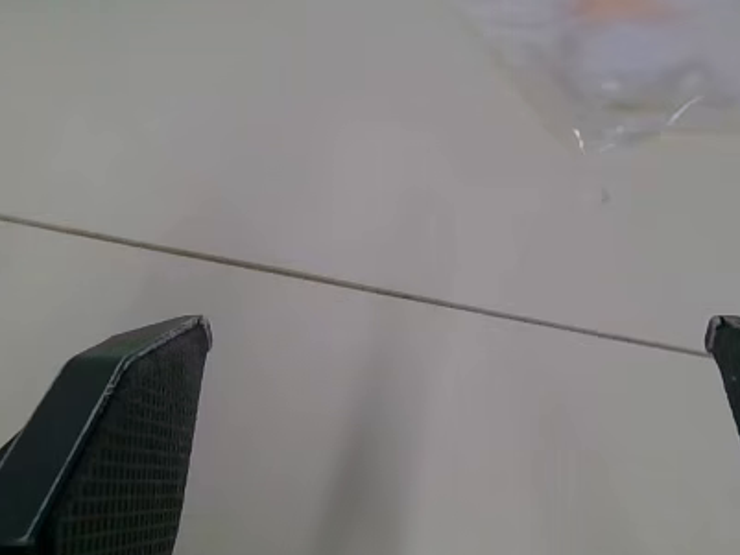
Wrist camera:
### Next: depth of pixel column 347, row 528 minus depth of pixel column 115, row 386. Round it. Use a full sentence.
How much farther pixel column 347, row 528 is than pixel column 115, row 386 from the camera: 0.12 m.

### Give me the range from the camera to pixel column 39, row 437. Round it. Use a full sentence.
From the lens, pixel column 39, row 437 is about 0.06 m away.

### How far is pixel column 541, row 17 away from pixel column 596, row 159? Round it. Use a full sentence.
The Euclidean distance from pixel column 541, row 17 to pixel column 596, row 159 measures 0.14 m.

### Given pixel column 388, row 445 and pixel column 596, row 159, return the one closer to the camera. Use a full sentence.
Of pixel column 388, row 445 and pixel column 596, row 159, the shallower in depth is pixel column 388, row 445.

